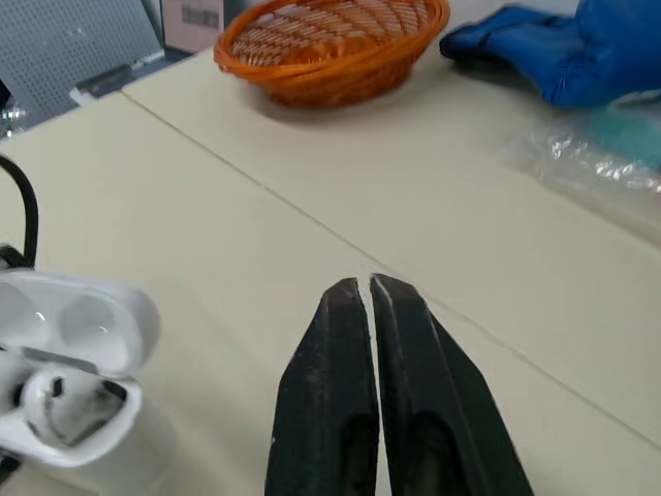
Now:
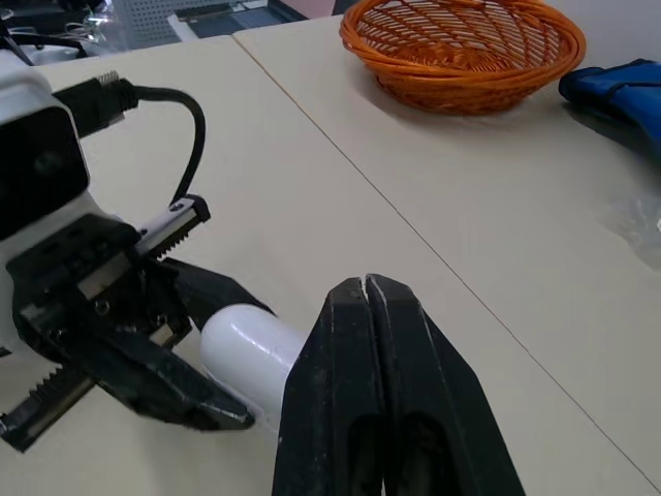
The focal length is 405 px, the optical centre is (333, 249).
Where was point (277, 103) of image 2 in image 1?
[172, 143]
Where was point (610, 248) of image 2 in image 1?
[518, 186]
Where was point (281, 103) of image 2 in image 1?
[176, 142]
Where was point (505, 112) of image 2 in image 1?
[395, 88]
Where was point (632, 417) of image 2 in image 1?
[568, 344]
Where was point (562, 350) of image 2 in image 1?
[489, 299]
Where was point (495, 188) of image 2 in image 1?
[397, 162]
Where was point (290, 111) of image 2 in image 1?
[186, 146]
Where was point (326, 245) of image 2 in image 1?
[239, 266]
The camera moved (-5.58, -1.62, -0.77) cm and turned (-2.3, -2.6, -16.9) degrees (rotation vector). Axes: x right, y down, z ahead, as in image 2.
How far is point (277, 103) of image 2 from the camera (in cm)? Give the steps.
Match in image 1: (172, 143)
Lens distortion: small
With the camera's turn undone = (172, 143) rotated by (2.3, 2.6, 16.9) degrees = (230, 88)
Parallax in x = 230 - 277 = -47 px
Pixels from centre = 230 - 333 = -103 px
Depth = (focal length · move right - pixels from centre · move ahead) / parallax = (405 · (-5.58) - (-103) · (-0.77)) / (-47) = (-2259.9 - 79.31) / (-47) = -2339.21 / (-47) = 49.8 cm
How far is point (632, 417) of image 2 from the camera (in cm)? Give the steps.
Match in image 1: (568, 344)
Lens distortion: small
With the camera's turn undone = (568, 344) rotated by (2.3, 2.6, 16.9) degrees = (554, 397)
Parallax in x = 554 - 632 = -78 px
Pixels from centre = 554 - 333 = 221 px
Depth = (focal length · move right - pixels from centre · move ahead) / parallax = (405 · (-5.58) - 221 · (-0.77)) / (-78) = (-2259.9 - (-170.17)) / (-78) = -2089.73 / (-78) = 26.8 cm
